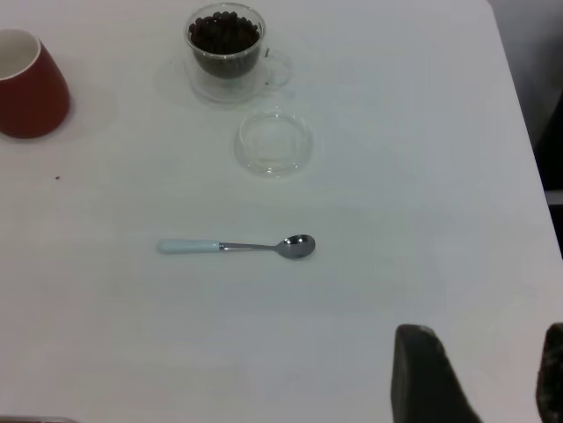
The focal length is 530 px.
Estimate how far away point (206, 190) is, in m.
0.554
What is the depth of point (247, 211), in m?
0.542
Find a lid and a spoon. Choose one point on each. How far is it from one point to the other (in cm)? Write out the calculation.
Lid: pixel (273, 145), depth ≈ 58.6 cm
Spoon: pixel (300, 246), depth ≈ 51.4 cm
Gap in the image plane ≈ 11.0 cm
Depth gap = 58.6 - 51.4 = 7.2 cm
Straight-line distance = sqrt(gap in the image plane^2 + depth gap^2) = sqrt(11.0^2 + 7.2^2) = 13.1 cm
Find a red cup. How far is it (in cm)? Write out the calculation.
Position in the image: (33, 90)
Edge pixels: (35, 35), (35, 137)
Size in the image = 137 - 35 = 102 px
Physical size ≈ 10.5 cm
Depth = focal length * physical size / size in the image = 530 * 10.5 / 102 = 54.6 cm
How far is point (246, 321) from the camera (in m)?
0.482
